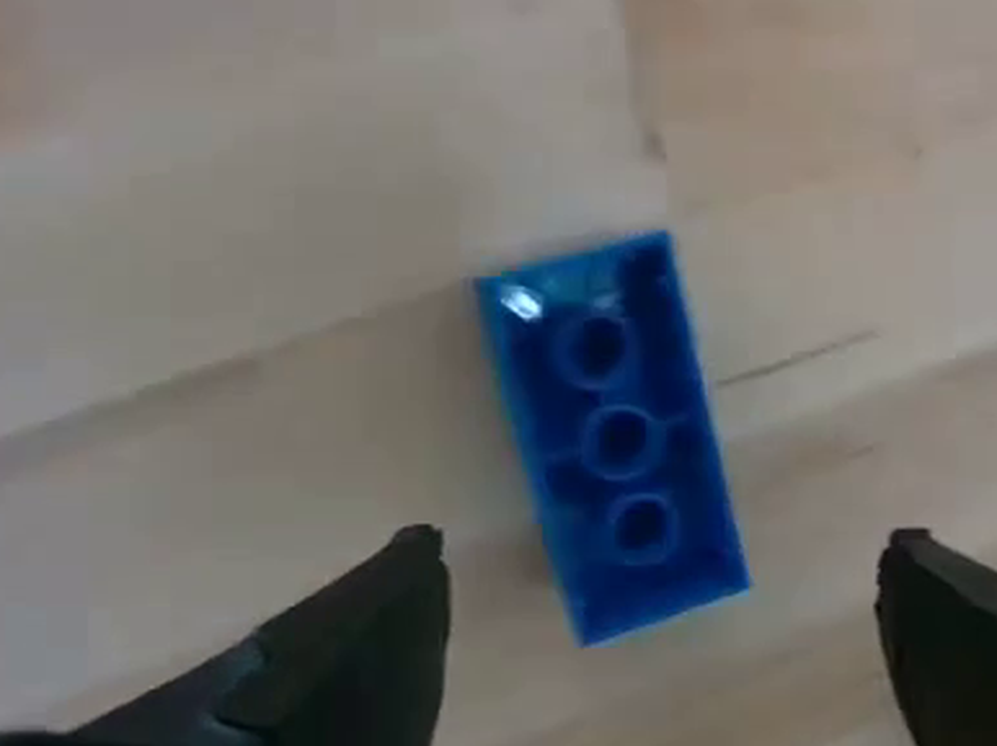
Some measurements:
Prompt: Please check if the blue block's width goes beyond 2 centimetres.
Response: Yes

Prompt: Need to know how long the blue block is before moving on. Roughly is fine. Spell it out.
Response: Seven centimetres

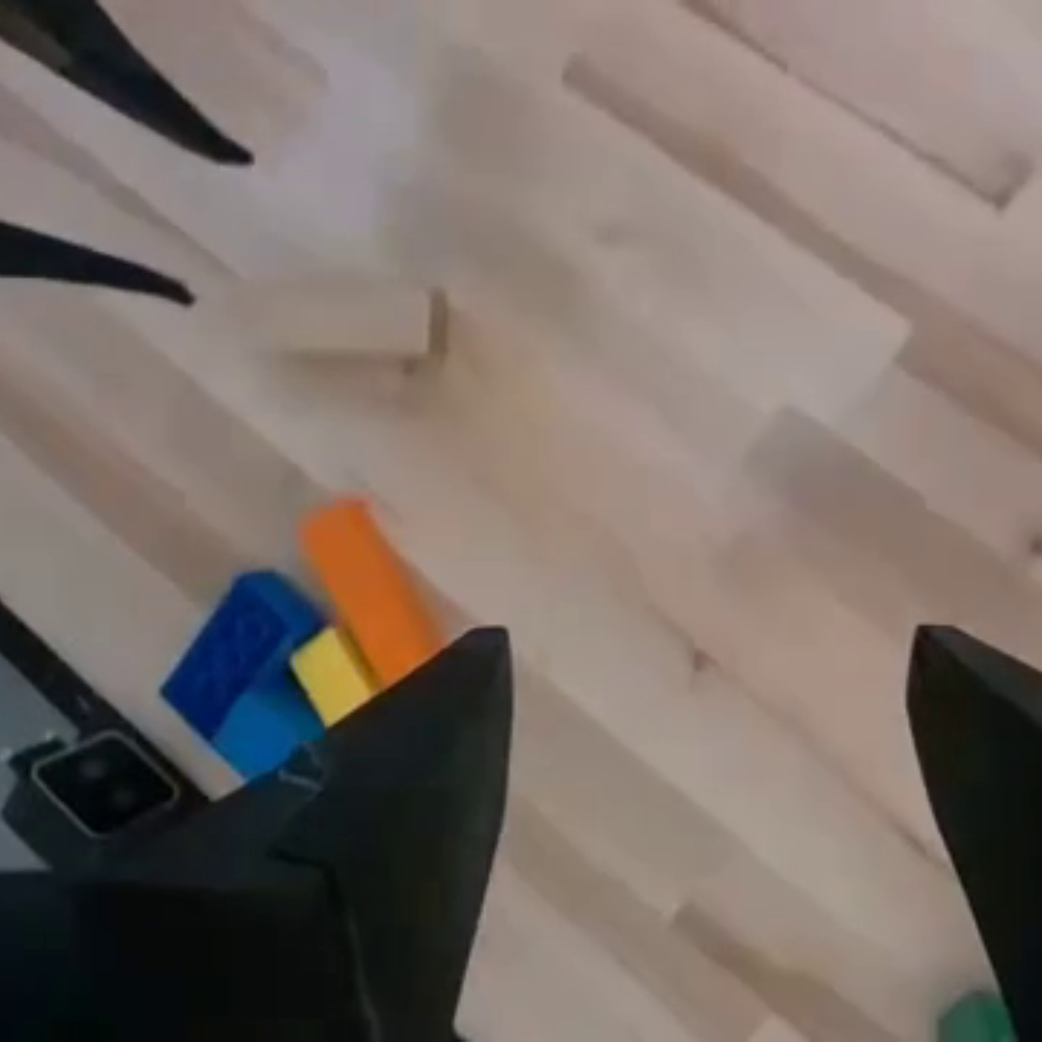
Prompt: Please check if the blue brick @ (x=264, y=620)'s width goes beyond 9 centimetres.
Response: No

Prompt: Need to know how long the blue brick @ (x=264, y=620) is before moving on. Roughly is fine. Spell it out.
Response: Seven centimetres

